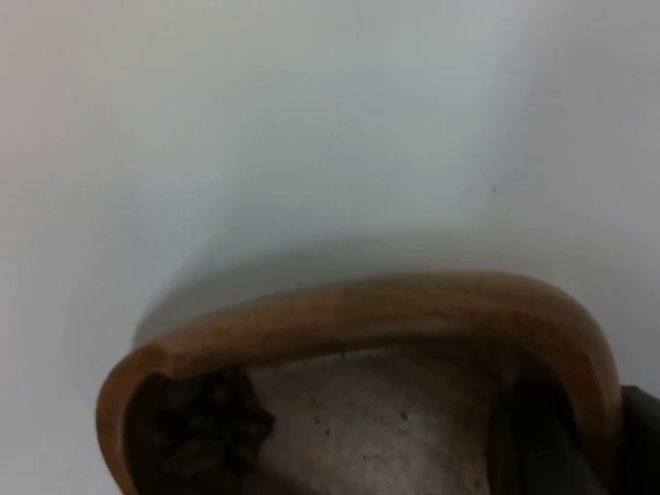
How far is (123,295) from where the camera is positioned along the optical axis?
5.26 inches

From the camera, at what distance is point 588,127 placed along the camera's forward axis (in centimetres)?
12.1

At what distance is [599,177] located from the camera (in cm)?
12.2

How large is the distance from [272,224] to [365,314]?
34 mm

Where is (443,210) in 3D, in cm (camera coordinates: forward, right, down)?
(12.6, 2.3, -1.1)

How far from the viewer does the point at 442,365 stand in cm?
12.1

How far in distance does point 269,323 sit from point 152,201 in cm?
4.1

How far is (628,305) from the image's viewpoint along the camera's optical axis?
0.125 m

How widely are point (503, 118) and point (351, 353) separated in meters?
0.055

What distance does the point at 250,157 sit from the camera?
128mm

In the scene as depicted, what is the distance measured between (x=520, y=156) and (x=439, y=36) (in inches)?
1.10

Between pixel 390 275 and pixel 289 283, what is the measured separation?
0.021 metres

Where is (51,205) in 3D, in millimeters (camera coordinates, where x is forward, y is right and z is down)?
(133, -58, -13)

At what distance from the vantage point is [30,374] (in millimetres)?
138

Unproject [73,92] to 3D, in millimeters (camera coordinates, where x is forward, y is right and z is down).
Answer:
(129, -52, -35)

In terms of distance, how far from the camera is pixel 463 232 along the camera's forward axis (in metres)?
0.126

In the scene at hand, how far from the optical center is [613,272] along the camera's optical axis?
0.124 metres
